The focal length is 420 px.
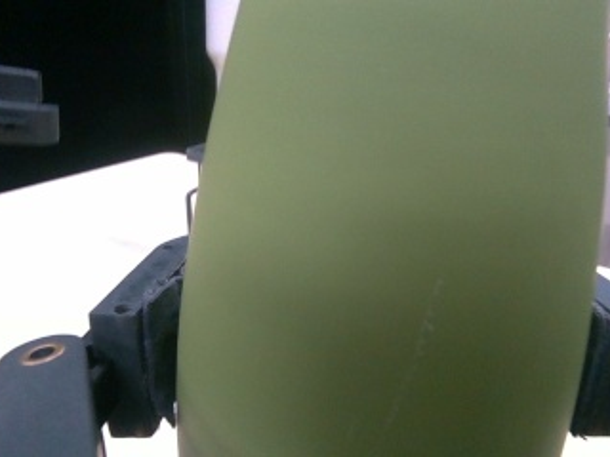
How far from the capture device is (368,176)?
0.05 meters

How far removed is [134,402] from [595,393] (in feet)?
0.27

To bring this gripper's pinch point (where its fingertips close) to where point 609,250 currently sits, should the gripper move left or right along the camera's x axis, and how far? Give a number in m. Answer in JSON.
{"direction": "right", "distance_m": 1.116}

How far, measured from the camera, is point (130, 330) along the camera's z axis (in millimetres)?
70

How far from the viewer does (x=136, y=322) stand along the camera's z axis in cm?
7.0

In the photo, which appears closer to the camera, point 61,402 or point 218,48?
point 61,402

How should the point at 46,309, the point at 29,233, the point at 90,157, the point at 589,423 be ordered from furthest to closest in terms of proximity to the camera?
the point at 90,157, the point at 29,233, the point at 46,309, the point at 589,423

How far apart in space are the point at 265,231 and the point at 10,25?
1.39 m

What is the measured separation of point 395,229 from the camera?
0.167ft

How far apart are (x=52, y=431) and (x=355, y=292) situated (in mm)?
41

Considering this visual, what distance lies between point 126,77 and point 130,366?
1.54 metres

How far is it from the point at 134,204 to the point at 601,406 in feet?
1.71

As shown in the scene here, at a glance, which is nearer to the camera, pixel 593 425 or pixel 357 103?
pixel 357 103

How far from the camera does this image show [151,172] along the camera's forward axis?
627 mm

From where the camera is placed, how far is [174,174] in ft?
2.06

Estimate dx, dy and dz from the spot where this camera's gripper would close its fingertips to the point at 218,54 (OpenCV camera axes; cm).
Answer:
(-8.3, -15.3, 23.2)

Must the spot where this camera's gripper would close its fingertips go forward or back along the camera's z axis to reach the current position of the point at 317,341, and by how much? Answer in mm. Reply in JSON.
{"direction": "back", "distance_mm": 57}

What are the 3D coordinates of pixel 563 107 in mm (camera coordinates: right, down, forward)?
(32, -15, 50)

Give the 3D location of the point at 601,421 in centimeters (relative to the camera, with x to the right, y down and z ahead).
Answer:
(5.3, 3.5, 7.2)

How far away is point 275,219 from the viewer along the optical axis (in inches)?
2.17

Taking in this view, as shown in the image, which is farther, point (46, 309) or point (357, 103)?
point (46, 309)

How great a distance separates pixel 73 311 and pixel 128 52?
130.3 centimetres

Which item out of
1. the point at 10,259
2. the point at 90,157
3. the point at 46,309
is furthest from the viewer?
the point at 90,157

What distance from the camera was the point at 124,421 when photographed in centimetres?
7.4

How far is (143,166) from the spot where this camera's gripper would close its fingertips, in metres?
0.61

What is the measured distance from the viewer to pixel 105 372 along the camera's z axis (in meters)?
0.07

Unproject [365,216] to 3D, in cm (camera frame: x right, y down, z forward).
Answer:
(0.8, -0.2, 5.1)
